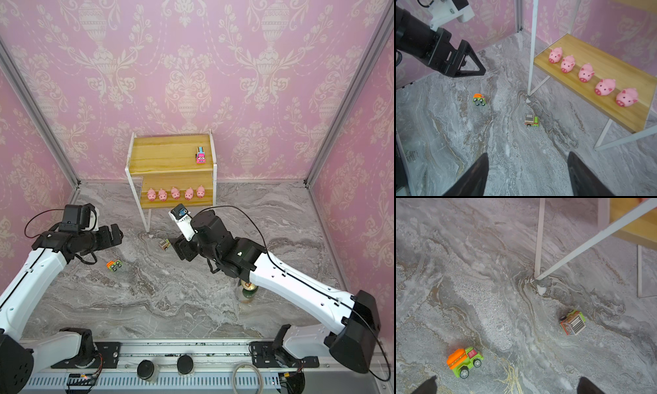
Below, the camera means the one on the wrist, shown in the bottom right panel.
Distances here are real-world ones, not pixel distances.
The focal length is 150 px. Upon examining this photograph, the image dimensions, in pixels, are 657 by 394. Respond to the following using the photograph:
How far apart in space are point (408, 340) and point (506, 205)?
0.947ft

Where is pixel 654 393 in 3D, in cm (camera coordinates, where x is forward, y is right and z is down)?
(38.2, 30.1, 21.9)

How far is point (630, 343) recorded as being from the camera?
37.3 centimetres

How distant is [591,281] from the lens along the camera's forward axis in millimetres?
354

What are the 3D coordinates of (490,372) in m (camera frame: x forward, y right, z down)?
(0.240, -0.062, 0.124)

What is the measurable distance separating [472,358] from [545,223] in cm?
28.8

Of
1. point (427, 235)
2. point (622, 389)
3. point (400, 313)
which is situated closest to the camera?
point (400, 313)

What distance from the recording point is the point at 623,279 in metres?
0.394

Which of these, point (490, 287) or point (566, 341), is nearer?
point (490, 287)

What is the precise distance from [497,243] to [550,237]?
119 millimetres

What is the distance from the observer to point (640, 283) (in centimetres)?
41.2

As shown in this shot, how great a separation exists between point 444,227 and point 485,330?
18.3cm

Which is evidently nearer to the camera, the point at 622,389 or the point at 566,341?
the point at 566,341

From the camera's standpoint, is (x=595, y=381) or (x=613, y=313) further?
(x=613, y=313)

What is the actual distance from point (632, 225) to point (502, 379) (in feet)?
0.862

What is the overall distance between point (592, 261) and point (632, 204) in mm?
201

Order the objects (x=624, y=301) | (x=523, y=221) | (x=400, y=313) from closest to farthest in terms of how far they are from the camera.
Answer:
(x=400, y=313) → (x=523, y=221) → (x=624, y=301)

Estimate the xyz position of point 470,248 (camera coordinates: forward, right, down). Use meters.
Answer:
(0.256, -0.102, -0.081)

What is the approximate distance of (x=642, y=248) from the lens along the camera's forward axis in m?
0.437

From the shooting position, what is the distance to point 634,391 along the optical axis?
359 mm

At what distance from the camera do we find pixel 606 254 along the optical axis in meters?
0.385

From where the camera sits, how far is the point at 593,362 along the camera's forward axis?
1.069ft

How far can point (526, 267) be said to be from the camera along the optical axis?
0.295 meters
